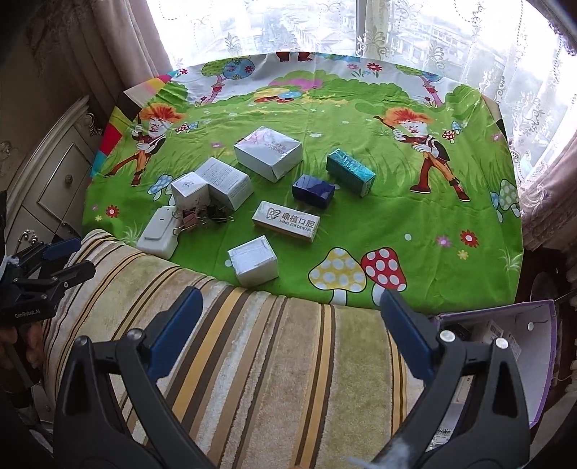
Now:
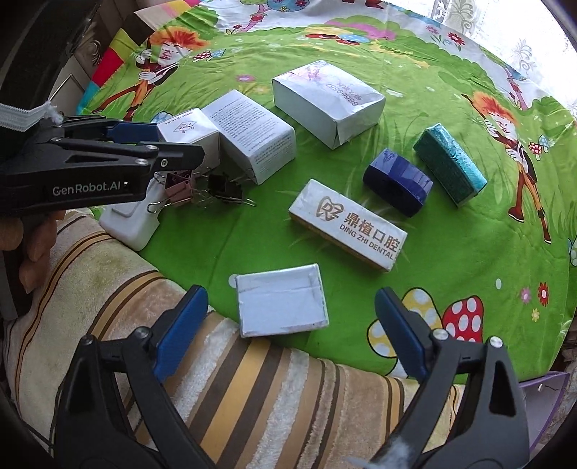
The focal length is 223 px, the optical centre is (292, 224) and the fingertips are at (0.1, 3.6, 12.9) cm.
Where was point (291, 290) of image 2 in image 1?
[255, 248]
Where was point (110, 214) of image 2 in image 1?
[144, 240]
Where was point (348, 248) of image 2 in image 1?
[286, 231]
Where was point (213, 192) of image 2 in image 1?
[210, 217]
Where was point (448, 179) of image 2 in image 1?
[348, 182]
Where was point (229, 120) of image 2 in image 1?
[212, 176]
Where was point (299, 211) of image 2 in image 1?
[257, 217]
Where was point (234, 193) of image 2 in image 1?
[222, 215]
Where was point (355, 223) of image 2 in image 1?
[288, 217]
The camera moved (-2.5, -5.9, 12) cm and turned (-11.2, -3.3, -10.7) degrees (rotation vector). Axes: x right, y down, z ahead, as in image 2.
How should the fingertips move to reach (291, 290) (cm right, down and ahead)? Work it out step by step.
In image 1: (255, 248)
Lens distortion: small
Corrected for the turn = (255, 248) rotated by (11.2, 3.3, 10.7) degrees = (268, 198)
Shift in y = 198 − 290 = -92 px
Pixels from centre = 198 − 224 = -26 px
Depth = (focal length × move down − pixels from centre × move ahead) ÷ shift = (223 × (-5.9) − (-26) × 12) ÷ (-92) = (-1315.7 − (-312)) ÷ (-92) = -1003.7 ÷ (-92) = 10.9 cm
Right of the camera ≈ 0.0 cm
Down from the camera ≈ 3.4 cm
From the fingertips = (right, down, depth) − fingertips = (0.0, 3.4, 10.9) − (0.1, 3.6, 12.9) = (-0.1, -0.2, -2.0) cm
Between the fingers? yes
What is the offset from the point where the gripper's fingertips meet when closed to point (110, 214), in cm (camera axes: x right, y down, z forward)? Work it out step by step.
In image 1: (144, 240)
Lens distortion: too large to triangulate
Estimated depth ≈ 15.0 cm
Right of the camera ≈ -16.3 cm
Down from the camera ≈ -0.9 cm
From the fingertips = (right, down, depth) − fingertips = (-16.3, -0.9, 15.0) − (0.1, 3.6, 12.9) = (-16.4, -4.5, 2.1) cm
Between the fingers? no
